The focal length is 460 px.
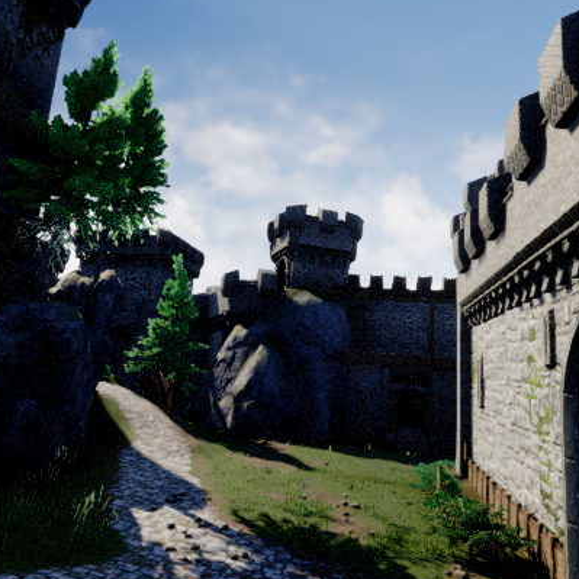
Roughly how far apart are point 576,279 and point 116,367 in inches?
1746

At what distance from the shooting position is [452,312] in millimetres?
38739

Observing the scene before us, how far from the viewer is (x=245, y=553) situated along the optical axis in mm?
11564

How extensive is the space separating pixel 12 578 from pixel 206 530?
5.48 m

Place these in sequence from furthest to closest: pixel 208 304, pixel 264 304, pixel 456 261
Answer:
pixel 208 304 → pixel 264 304 → pixel 456 261

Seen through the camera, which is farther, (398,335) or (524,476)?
(398,335)

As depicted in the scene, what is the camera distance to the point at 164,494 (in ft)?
52.2

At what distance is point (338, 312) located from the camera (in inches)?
1374

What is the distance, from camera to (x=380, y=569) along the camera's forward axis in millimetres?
11754

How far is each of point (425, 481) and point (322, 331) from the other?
48.8ft

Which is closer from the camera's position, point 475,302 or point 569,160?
point 569,160

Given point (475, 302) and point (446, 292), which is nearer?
point (475, 302)

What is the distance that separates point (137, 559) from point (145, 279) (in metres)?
40.3

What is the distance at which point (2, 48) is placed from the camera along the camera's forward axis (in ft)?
74.3

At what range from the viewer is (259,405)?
29625 mm

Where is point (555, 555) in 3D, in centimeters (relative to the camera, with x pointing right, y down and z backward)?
(631, 634, -1187)

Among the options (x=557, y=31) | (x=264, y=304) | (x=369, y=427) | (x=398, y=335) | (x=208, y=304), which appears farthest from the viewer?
(x=208, y=304)

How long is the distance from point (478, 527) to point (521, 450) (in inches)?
121

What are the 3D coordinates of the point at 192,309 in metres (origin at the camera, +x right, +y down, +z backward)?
(-7.19, 1.44, -33.57)

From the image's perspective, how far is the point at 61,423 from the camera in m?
17.2

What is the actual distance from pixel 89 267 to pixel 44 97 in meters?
26.9

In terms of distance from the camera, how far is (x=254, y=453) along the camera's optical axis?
80.5 feet

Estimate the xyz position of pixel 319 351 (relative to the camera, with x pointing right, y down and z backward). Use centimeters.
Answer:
(200, 428, -3270)
